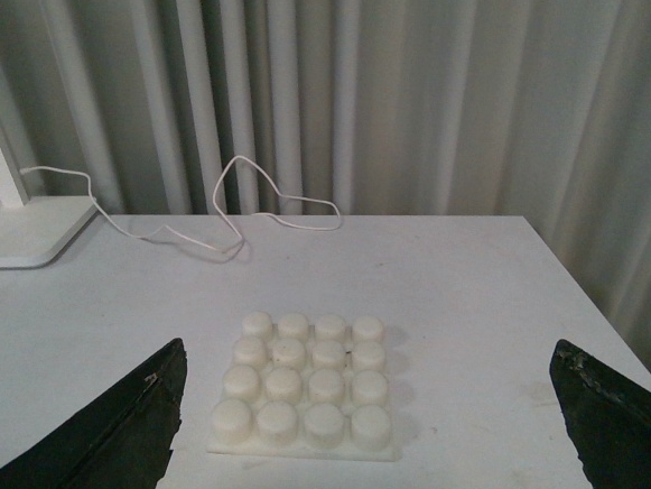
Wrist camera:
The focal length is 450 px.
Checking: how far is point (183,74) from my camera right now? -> It's roughly 0.555 metres from the lens.
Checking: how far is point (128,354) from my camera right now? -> It's roughly 0.374 metres from the lens.
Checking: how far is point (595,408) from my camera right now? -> It's roughly 0.084 metres from the lens.
